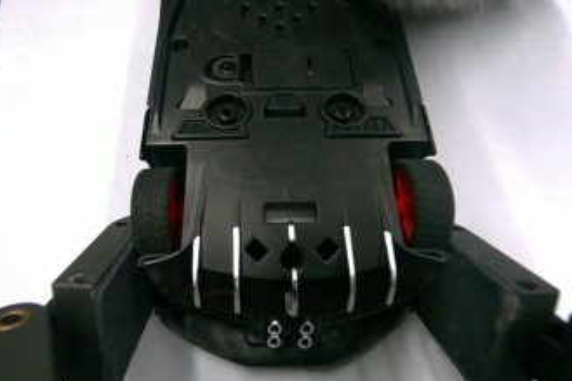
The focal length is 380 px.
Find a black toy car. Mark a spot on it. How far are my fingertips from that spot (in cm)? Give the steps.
Where the fingertips would meet: pixel (274, 230), depth ≈ 11.2 cm
Black toy car: pixel (292, 211), depth ≈ 7.3 cm
Forward = object depth − fingertip depth = 7.3 − 11.2 = -3.9 cm
Right of the fingertips ≈ 0.1 cm
Down from the fingertips ≈ -0.6 cm
Total distance = √(forward² + right² + down²) = √((-3.9)² + 0.1² + (-0.6)²) = 3.9 cm
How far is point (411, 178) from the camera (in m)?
0.079
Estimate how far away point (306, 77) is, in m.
0.087
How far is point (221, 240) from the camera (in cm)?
7.1
